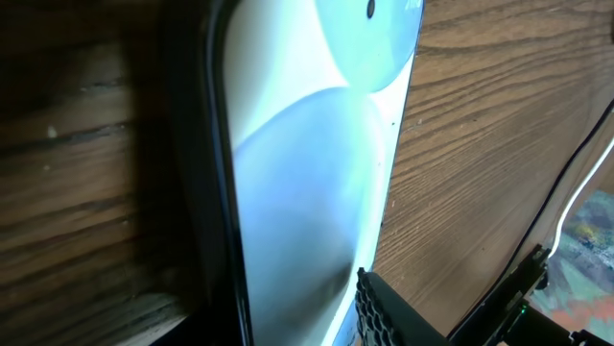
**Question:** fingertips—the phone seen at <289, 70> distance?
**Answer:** Close to 63 mm.

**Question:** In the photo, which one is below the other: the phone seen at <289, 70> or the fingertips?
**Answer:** In the photo, the fingertips are below the phone seen at <289, 70>.

